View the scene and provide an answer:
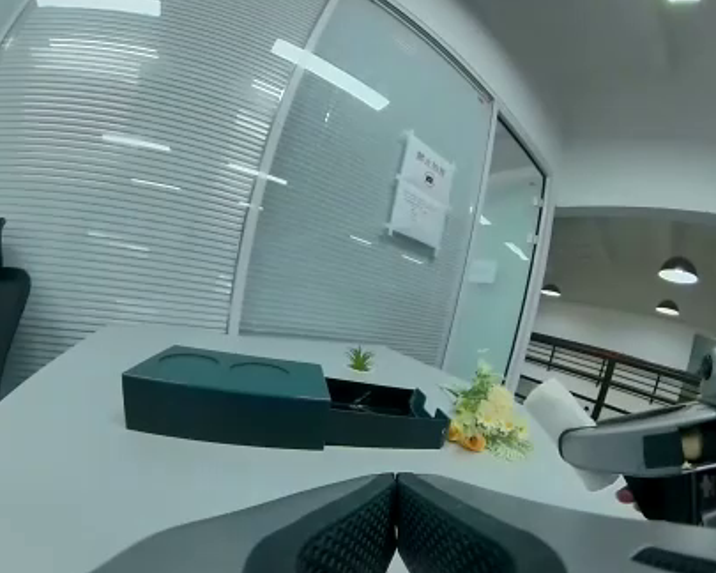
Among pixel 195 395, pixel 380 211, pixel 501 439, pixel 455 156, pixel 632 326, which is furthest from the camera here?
pixel 632 326

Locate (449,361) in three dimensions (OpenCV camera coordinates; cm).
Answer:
(54.8, 43.9, 148.3)

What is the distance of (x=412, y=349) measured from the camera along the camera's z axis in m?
1.326

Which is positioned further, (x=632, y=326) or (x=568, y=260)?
(x=568, y=260)

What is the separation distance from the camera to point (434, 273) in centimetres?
136.7

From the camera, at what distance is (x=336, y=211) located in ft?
3.497

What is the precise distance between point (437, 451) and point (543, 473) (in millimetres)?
171

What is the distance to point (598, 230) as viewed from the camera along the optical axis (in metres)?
2.403

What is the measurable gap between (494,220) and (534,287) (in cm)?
80.7

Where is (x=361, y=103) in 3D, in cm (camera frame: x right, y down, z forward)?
(-0.2, -78.7, 108.6)

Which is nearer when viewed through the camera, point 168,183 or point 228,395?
point 228,395

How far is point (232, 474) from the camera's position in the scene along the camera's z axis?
0.707 feet

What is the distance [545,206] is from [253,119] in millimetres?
2352

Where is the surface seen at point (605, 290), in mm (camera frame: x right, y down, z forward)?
(2672, -88, 2236)

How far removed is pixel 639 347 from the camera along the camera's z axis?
1783mm

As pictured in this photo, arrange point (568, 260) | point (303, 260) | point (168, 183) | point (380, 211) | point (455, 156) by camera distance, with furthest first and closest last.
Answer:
point (568, 260), point (455, 156), point (380, 211), point (303, 260), point (168, 183)

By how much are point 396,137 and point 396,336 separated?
936mm

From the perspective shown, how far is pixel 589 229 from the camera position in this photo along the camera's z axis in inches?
97.88

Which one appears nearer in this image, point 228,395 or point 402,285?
point 228,395

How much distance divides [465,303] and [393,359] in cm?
92.6

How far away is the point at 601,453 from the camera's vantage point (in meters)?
0.098

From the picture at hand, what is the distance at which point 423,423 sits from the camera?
1.049 feet

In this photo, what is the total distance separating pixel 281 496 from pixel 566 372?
2860 mm
